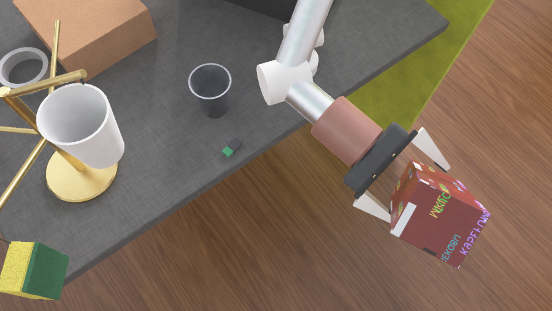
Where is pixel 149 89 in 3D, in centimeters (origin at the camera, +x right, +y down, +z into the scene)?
(-24.6, -12.9, 82.3)

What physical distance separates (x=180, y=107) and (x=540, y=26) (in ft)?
6.33

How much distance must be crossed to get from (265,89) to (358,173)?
0.16 metres

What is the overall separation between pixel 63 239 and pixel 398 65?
3.515ft

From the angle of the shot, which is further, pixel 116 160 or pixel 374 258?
pixel 374 258

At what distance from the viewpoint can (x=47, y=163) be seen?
0.74 m

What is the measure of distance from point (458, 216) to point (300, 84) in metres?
0.24

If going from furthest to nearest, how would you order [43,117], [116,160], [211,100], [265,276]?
[265,276] > [211,100] > [116,160] > [43,117]

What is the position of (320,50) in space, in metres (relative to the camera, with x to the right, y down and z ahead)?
(0.092, -0.216, 0.871)

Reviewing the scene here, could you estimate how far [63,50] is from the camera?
0.76 m

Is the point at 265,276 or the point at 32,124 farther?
the point at 265,276

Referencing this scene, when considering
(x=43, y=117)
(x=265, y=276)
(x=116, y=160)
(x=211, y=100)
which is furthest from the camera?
(x=265, y=276)

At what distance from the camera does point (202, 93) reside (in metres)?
0.79

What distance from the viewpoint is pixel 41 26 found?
2.555 ft

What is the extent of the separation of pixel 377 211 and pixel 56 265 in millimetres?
443

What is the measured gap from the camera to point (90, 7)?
0.80 meters

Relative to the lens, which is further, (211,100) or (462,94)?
(462,94)

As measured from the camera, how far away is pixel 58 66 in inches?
33.07

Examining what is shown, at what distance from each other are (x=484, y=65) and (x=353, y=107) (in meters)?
1.65

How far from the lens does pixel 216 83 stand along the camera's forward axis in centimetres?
78.7

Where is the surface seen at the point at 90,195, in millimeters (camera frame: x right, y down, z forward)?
(-313, 67, 716)

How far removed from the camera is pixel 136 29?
820 mm

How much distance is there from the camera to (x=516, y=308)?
4.811ft
